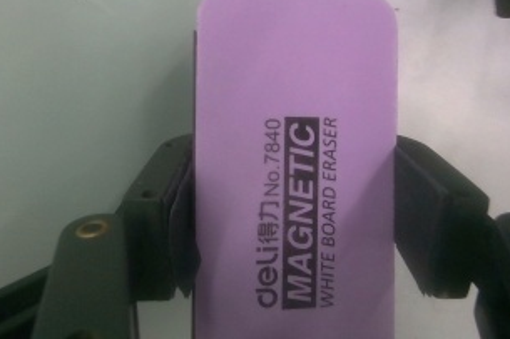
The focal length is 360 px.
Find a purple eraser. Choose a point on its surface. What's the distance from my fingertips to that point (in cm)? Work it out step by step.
Where the fingertips would meet: at (285, 162), depth ~ 11.4 cm
Purple eraser: at (296, 84), depth ~ 8.7 cm
Forward = object depth - fingertip depth = 8.7 - 11.4 = -2.7 cm
Right of the fingertips ~ 0.1 cm
Down from the fingertips ~ -2.1 cm
Distance = sqrt(forward**2 + right**2 + down**2) = sqrt((-2.7)**2 + 0.1**2 + (-2.1)**2) = 3.4 cm
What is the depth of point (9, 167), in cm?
25.6
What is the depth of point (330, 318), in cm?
8.6
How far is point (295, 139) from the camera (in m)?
0.087
